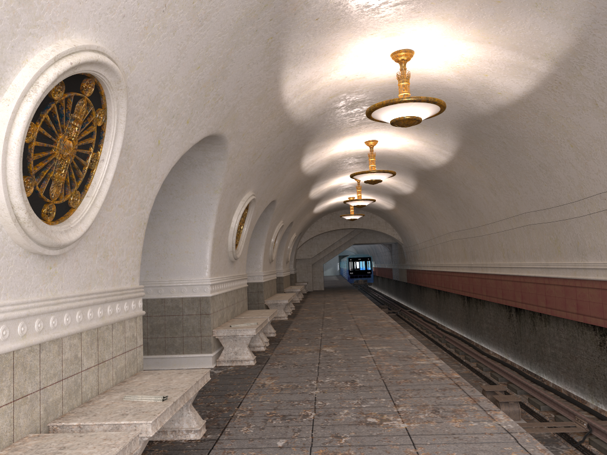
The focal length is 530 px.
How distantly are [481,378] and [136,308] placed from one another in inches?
337

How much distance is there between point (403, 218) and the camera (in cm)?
2156

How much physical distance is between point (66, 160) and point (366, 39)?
4.14 metres

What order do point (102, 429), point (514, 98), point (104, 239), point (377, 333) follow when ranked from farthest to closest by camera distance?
point (377, 333) > point (514, 98) > point (104, 239) > point (102, 429)

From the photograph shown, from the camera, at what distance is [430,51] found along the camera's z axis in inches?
263

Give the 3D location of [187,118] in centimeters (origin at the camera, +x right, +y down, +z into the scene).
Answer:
(-105, -99, 474)

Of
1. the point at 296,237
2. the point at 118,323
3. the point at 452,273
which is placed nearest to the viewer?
the point at 118,323

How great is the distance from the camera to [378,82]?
7752 mm

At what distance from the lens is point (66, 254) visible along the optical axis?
10.8 ft

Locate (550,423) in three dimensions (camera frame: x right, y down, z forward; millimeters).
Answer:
(3377, 2680, 7190)

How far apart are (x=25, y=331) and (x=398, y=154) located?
10.8 meters

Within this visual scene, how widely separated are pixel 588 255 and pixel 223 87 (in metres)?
6.06

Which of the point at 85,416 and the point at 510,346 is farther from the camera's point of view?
the point at 510,346

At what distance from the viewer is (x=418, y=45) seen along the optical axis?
21.3 ft

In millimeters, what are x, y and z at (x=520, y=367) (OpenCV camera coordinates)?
(4585, 2955, 11126)

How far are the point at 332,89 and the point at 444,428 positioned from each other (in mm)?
4890

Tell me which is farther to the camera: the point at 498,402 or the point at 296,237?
the point at 296,237

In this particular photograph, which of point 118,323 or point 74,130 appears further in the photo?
point 118,323

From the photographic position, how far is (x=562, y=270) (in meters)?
8.80

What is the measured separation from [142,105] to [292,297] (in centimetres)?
1155

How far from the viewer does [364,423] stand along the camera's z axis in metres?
4.43

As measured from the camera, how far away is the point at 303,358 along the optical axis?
25.0ft

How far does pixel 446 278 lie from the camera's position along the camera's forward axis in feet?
57.5
